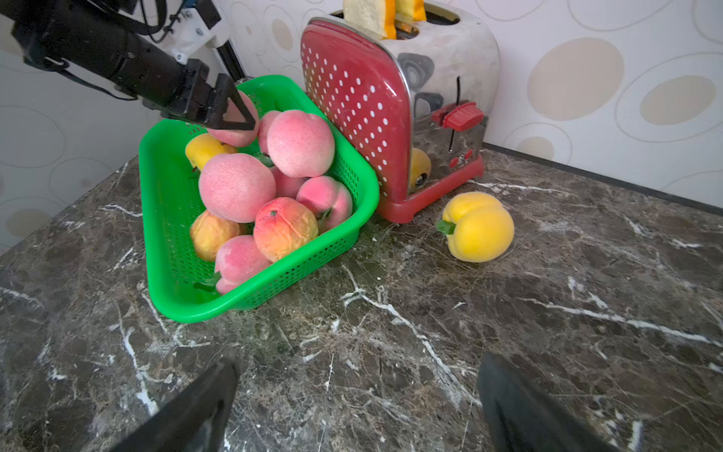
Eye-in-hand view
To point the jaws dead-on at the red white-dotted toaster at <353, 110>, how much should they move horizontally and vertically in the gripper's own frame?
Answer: 0.4 inches to the left; 2.6 inches up
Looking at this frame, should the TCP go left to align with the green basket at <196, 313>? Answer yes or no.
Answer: Yes
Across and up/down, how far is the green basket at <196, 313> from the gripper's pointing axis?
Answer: 6.1 inches to the left; 3.5 inches down
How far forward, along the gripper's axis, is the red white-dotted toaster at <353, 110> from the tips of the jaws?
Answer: 10.4 inches
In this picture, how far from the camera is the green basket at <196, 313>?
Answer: 9.4 inches
